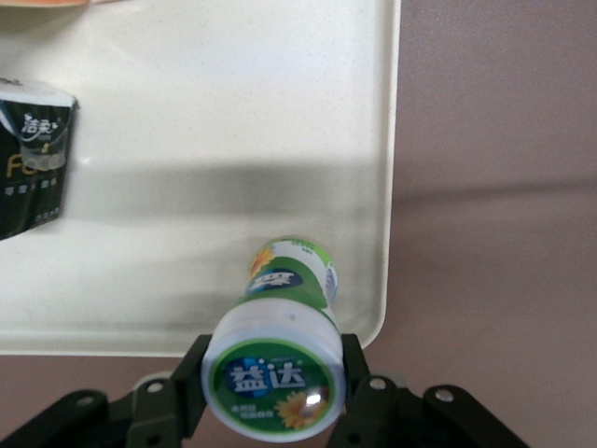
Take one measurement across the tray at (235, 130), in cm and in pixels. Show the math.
True span ≈ 18.5 cm
Edges: (68, 177), (391, 177)
Span in the image = 391 - 68 = 323 px
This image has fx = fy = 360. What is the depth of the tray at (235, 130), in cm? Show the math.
Distance from the camera = focal length * true span / span in the image = 360 * 18.5 / 323 = 20.6 cm
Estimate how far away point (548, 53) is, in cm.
17.7
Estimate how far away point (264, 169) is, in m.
0.200
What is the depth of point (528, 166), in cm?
19.4
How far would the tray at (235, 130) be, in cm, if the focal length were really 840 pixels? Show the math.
Distance from the camera = focal length * true span / span in the image = 840 * 18.5 / 323 = 48.1 cm
